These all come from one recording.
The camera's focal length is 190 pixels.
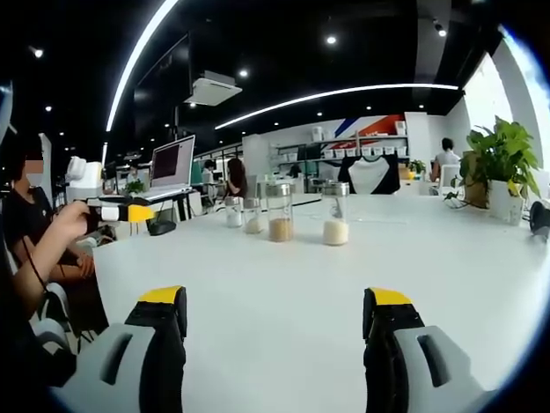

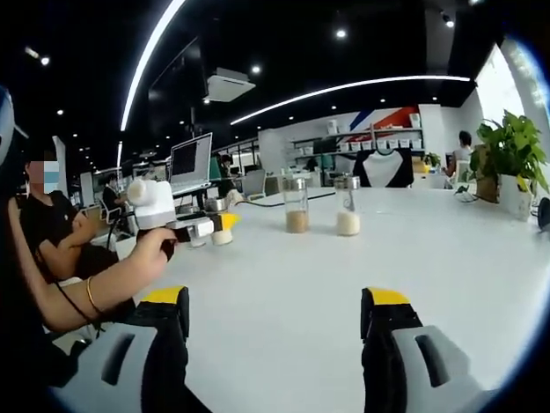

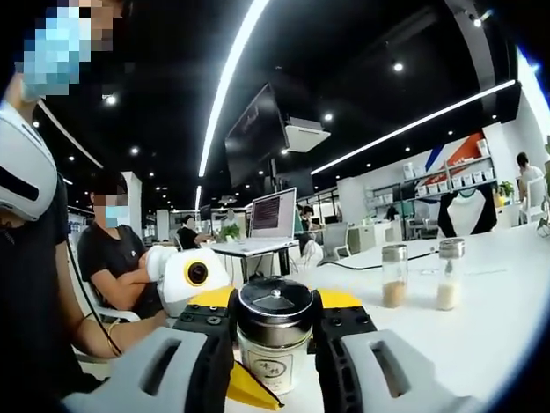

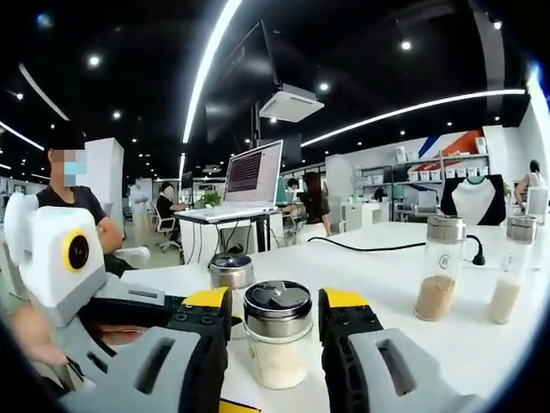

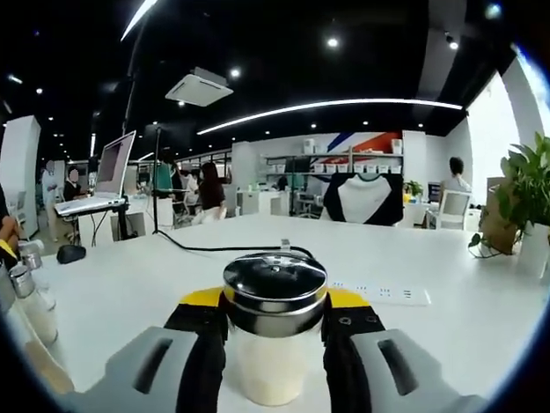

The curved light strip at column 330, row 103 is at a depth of 303.4cm.
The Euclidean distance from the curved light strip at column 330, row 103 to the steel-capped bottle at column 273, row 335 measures 373.1cm.
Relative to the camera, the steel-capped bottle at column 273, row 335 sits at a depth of 7.6cm.
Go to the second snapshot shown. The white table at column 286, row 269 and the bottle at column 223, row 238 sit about 14.2cm from each other.
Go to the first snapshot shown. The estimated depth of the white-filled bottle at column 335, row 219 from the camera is 33.9cm.
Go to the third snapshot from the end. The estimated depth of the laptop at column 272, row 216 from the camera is 91.2cm.
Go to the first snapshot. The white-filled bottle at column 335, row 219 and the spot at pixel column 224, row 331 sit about 27.0cm from each other.
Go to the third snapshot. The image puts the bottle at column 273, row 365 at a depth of 8.0cm.
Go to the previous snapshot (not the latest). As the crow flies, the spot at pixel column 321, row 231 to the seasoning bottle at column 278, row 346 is 198.4cm.
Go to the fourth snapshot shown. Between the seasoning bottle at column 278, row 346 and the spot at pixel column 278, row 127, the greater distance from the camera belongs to the spot at pixel column 278, row 127.
